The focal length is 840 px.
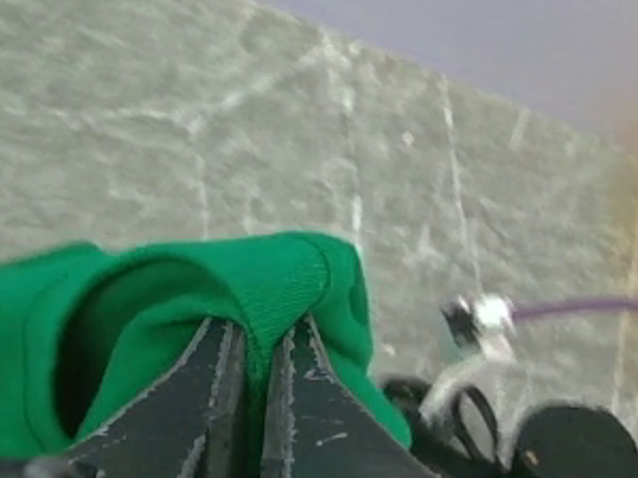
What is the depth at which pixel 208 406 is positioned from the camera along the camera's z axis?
0.096 m

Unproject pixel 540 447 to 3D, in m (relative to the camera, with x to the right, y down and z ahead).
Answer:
(0.101, 0.095, 0.383)

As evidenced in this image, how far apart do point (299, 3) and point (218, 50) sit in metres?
0.097

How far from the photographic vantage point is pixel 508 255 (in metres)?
0.708

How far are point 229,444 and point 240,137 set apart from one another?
579 millimetres

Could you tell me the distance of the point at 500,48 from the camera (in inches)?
29.62

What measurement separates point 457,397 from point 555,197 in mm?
335

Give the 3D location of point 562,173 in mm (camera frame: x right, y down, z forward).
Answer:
(226, -61, 781)

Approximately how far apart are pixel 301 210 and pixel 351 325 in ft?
1.627

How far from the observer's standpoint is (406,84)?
2.478ft

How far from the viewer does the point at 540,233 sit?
73.4cm

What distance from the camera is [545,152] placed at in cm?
78.6

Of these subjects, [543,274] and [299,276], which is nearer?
[299,276]

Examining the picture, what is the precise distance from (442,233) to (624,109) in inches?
9.86

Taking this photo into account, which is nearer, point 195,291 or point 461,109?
point 195,291

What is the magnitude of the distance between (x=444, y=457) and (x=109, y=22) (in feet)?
1.386

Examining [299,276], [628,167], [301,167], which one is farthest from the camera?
[628,167]

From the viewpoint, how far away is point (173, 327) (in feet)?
0.459

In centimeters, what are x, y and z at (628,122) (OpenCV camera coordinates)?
(30.1, -11.3, 81.3)

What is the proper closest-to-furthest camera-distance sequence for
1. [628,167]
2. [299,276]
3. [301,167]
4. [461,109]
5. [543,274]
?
[299,276]
[301,167]
[543,274]
[461,109]
[628,167]

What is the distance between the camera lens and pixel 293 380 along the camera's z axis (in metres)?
0.105

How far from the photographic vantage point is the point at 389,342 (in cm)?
62.0
